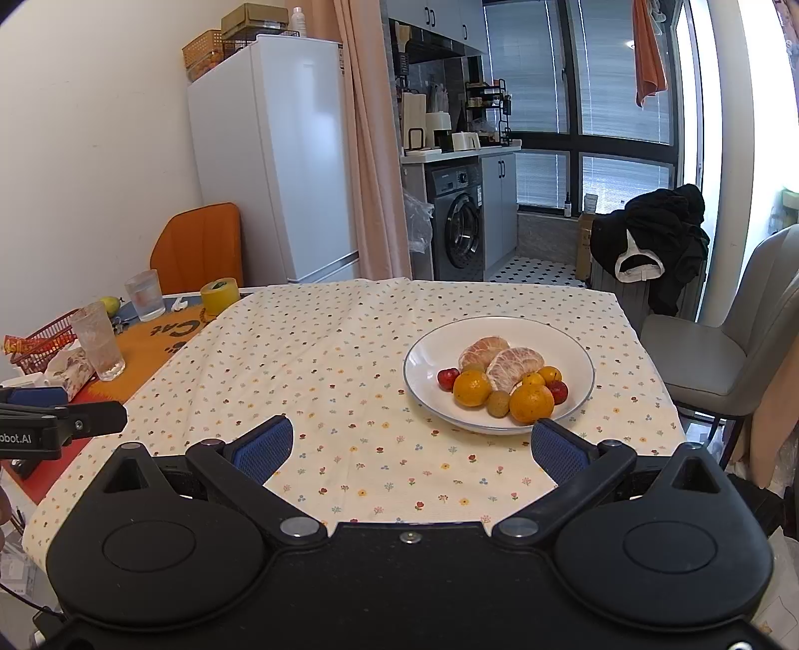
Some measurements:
From the camera's point of view, is the small orange located at (473, 387) or the cream flower-print cloth farther away? The cream flower-print cloth.
I'd like to know the width of the small orange located at (473, 387). (Unit: m) 0.039 meters.
Need the closer of the peeled pinkish citrus segment located at (512, 364) and the fridge to the camera. The peeled pinkish citrus segment.
